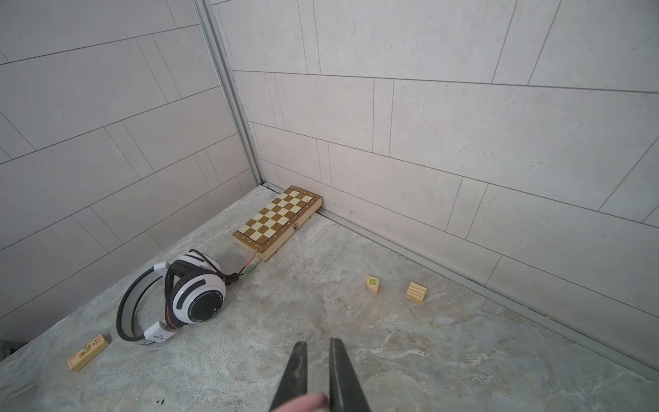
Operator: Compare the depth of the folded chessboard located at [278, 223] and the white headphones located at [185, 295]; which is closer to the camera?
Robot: the white headphones
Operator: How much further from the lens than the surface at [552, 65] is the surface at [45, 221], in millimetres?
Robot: about 250 millimeters
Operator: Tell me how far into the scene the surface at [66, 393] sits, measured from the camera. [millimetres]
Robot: about 420 millimeters
